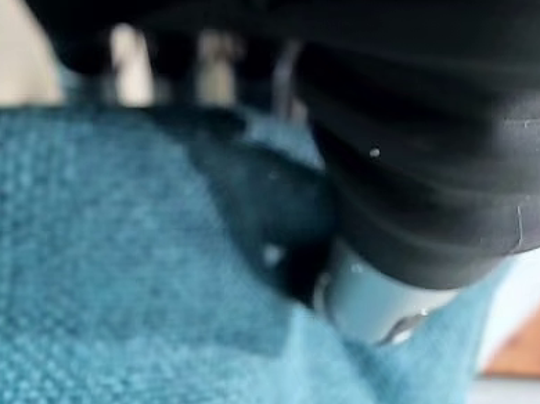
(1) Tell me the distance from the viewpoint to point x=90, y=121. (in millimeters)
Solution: The depth is 77 mm.
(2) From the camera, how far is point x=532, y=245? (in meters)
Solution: 0.071 m or so.
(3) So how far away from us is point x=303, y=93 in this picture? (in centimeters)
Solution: It's about 7.5 cm away.
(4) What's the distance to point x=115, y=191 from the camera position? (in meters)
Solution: 0.077 m, roughly.
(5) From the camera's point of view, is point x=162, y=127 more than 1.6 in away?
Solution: yes
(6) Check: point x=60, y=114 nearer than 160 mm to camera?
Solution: yes
